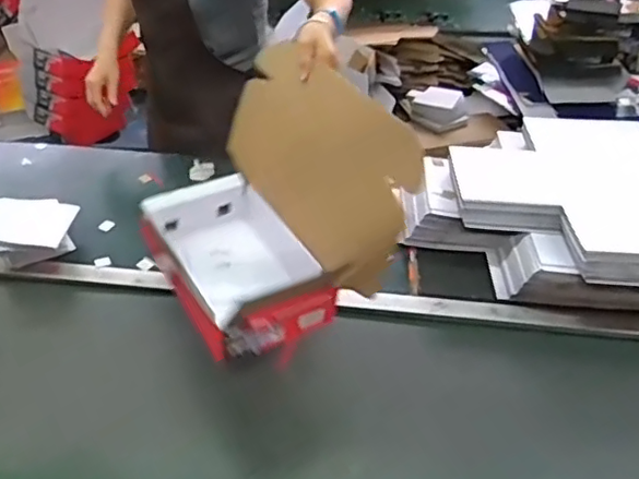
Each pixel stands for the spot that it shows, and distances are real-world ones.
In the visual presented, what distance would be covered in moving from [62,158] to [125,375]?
0.672m

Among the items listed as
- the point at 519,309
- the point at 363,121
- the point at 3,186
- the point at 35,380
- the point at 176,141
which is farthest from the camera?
the point at 176,141

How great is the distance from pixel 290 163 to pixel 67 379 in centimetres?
51.4

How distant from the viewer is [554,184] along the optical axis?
144.2 centimetres

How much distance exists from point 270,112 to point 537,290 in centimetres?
56.8

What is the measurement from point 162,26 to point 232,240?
608 mm

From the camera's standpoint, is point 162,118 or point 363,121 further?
point 162,118

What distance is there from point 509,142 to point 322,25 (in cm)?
58.7

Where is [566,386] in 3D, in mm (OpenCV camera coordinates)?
(448, 266, 1216)

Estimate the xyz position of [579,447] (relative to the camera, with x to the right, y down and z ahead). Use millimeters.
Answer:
(479, 384, 1243)

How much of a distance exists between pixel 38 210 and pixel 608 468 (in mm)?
1201

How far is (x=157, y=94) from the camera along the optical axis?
61.37 inches

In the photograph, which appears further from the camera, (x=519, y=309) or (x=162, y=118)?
(x=162, y=118)

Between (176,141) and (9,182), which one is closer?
(9,182)

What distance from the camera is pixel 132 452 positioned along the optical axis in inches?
41.81

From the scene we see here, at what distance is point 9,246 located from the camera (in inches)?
46.45

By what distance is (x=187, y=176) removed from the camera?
1465 millimetres

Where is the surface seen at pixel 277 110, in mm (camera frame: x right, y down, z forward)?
(-72, -217, 1053)

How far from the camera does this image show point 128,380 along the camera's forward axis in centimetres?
108.3

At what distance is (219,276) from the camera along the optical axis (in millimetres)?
1055

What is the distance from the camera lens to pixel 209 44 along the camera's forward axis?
1.416 m

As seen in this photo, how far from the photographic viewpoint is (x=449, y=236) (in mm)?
1273

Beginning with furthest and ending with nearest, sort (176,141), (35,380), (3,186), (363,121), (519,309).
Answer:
(176,141) → (3,186) → (519,309) → (35,380) → (363,121)
